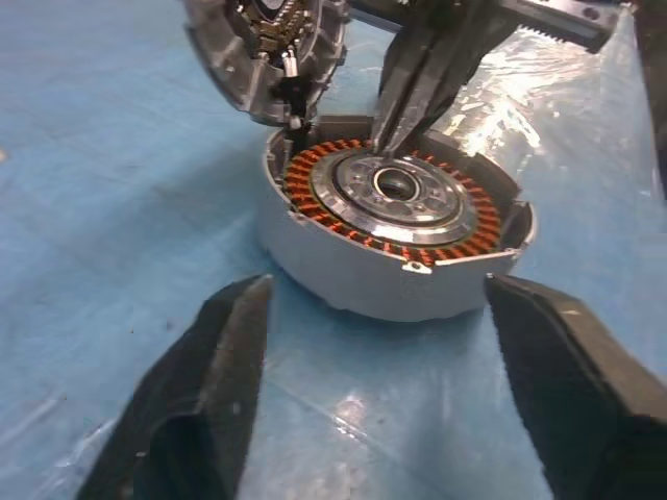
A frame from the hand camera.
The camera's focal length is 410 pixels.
### From the viewpoint of this shot, is the surface at x=27, y=199 under 0.3 meters away?
yes

### I want to know how far the surface at x=537, y=155 is from the camera. Report lengths in meters. Reply in plain English.
Close to 0.234 meters.

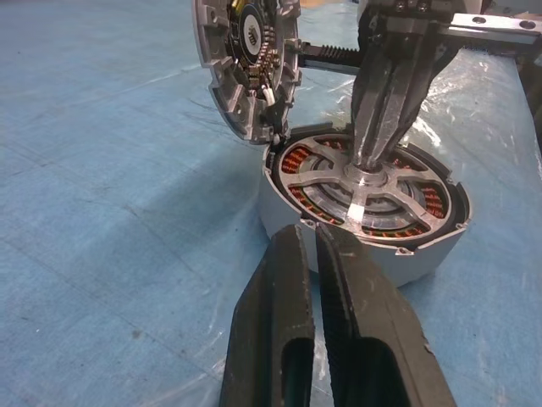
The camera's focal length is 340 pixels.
### From the viewpoint of this shot, is the surface at x=164, y=170 under 0.3 meters away?
yes

### I want to know how far the surface at x=464, y=105 is from the camera. Report lengths in meters. Reply in plain English.
Close to 0.312 meters.

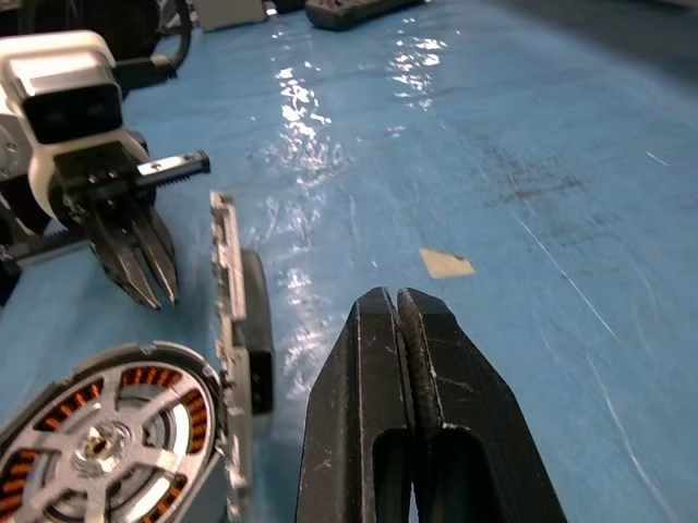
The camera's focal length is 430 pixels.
### From the viewpoint of this shot, is the surface at x=45, y=313 under 0.4 meters away?
yes

### I want to know how far the surface at x=189, y=325 is from the camera. Report lengths in meters. Reply in plain English.
Close to 0.248 meters.

